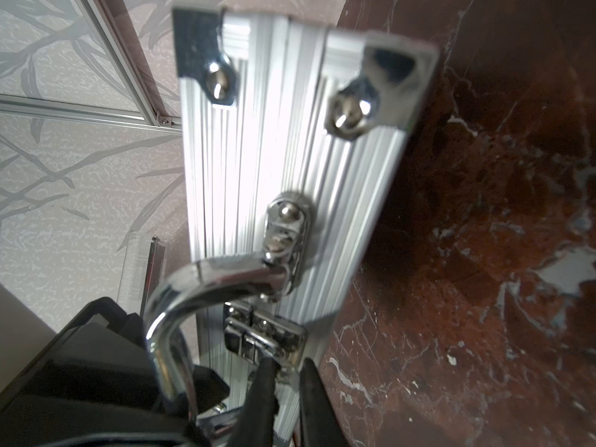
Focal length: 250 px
How far away from the viewer does point (446, 322) sit in m?
0.160 meters.
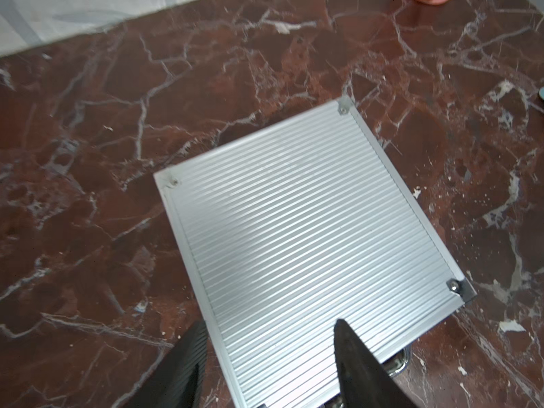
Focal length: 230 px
How far away from the viewer does point (282, 334) sit in m?
0.216 meters.
